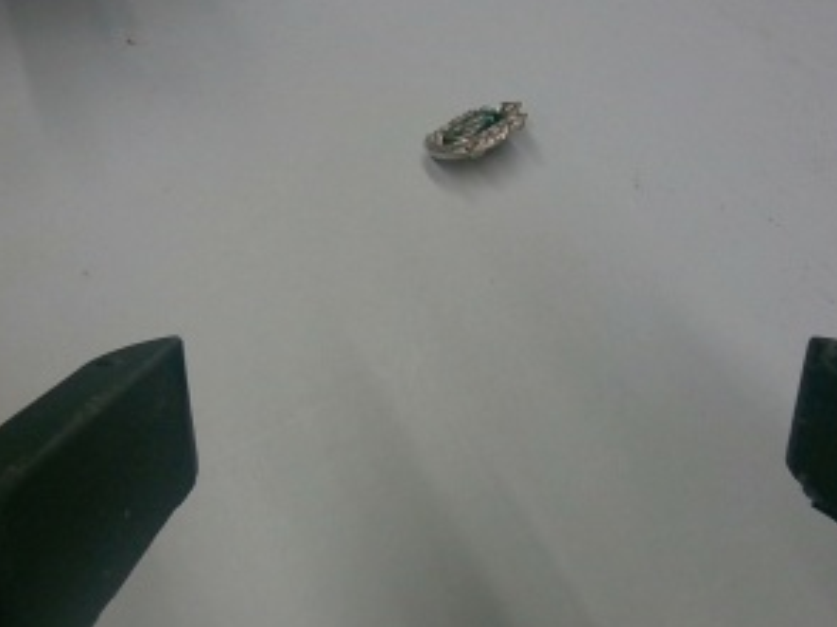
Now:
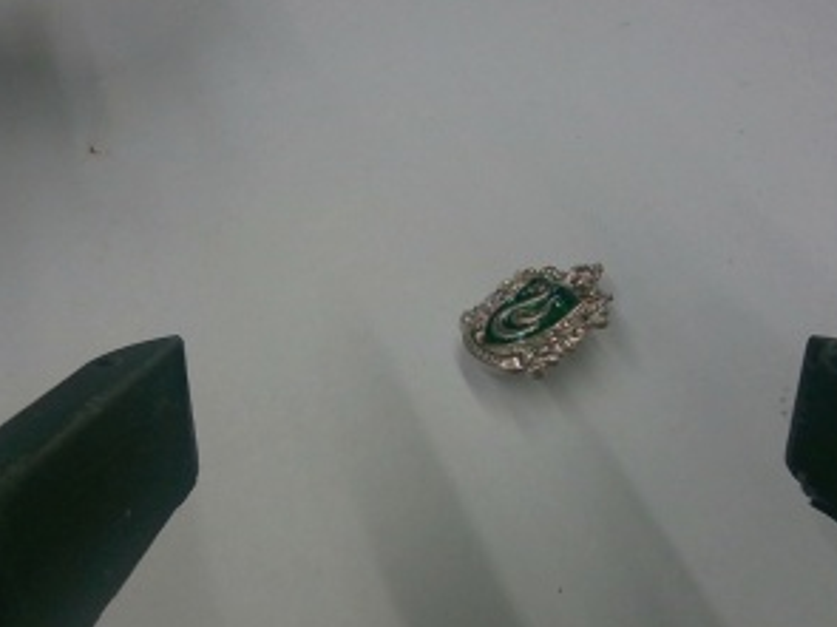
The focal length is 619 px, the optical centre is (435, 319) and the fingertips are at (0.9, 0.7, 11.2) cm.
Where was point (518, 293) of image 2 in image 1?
[464, 119]
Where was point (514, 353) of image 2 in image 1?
[462, 144]
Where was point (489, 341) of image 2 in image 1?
[445, 143]
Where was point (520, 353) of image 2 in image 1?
[465, 144]
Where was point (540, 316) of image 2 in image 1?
[479, 126]
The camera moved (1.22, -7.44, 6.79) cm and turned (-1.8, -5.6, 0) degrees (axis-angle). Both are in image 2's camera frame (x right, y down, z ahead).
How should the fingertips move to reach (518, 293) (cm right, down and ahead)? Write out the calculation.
Same point in image 1: (464, 119)
Lens distortion: small
Without the rotation = (464, 119) rotated by (1.8, 5.6, 0) degrees = (526, 95)
Disparity in y = 95 - 293 = -198 px
Pixels from centre = 95 - 319 = -224 px
Depth = (focal length · move down - pixels from centre · move ahead) / disparity = (619 · (-7.44) - (-224) · 6.79) / (-198) = (-4605.36 - (-1520.96)) / (-198) = -3084.4 / (-198) = 15.6 cm
Right of the camera = (x - centre x) · depth / focal length = (518 - 435) · 15.6 / 619 = 2.1 cm
Down from the camera = (y - centre y) · depth / focal length = (293 - 319) · 15.6 / 619 = -0.7 cm
Offset = (right, down, depth) - fingertips = (2.1, -0.7, 15.6) - (0.9, 0.7, 11.2) = (1.2, -1.4, 4.4) cm
Between the fingers? no
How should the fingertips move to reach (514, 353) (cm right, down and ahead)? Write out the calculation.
Same point in image 1: (462, 144)
Lens distortion: small
Without the rotation = (462, 144) rotated by (1.8, 5.6, 0) degrees = (524, 121)
Disparity in y = 121 - 353 = -232 px
Pixels from centre = 121 - 319 = -198 px
Depth = (focal length · move down - pixels from centre · move ahead) / disparity = (619 · (-7.44) - (-198) · 6.79) / (-232) = (-4605.36 - (-1344.42)) / (-232) = -3260.94 / (-232) = 14.1 cm
Right of the camera = (x - centre x) · depth / focal length = (514 - 435) · 14.1 / 619 = 1.8 cm
Down from the camera = (y - centre y) · depth / focal length = (353 - 319) · 14.1 / 619 = 0.8 cm
Offset = (right, down, depth) - fingertips = (1.8, 0.8, 14.1) - (0.9, 0.7, 11.2) = (0.9, 0.1, 2.9) cm
Between the fingers? no
